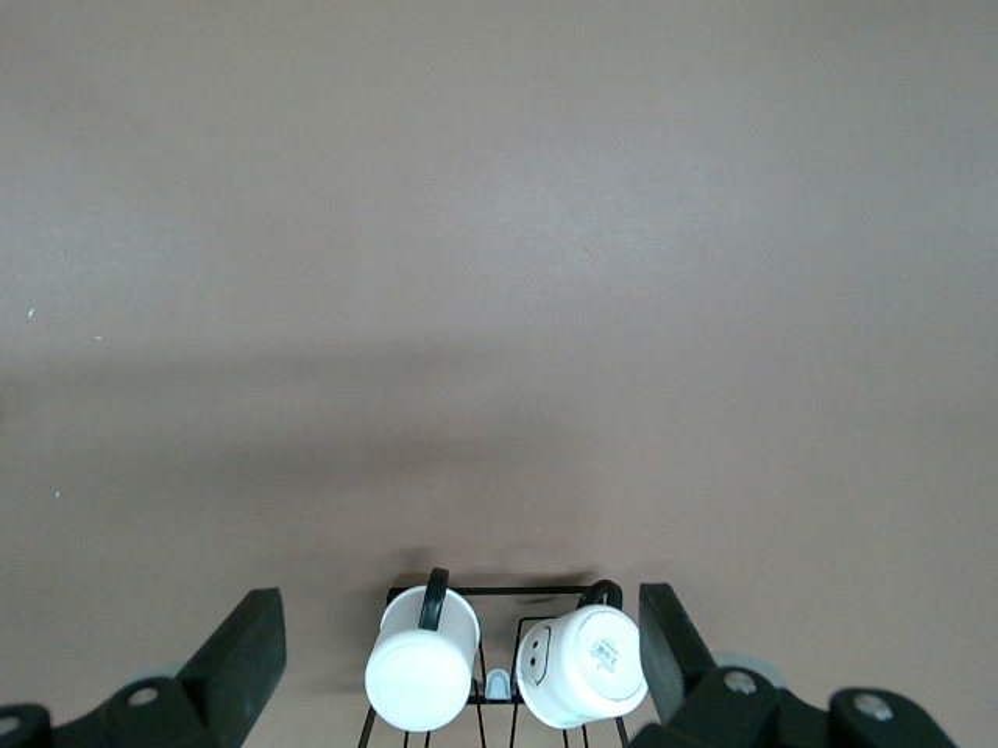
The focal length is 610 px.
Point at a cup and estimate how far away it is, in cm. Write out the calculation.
Position in the image: (417, 677)
Edges: (379, 635), (471, 665)
Span in pixels = √((471 − 379)² + (665 − 635)²) = 97 px
Real span ≈ 7.8 cm
Distance = focal length × real span / span in pixels = 610 × 7.8 / 97 = 49.1 cm
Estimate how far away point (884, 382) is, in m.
0.600
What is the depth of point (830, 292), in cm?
58.6
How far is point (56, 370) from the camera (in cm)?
59.2
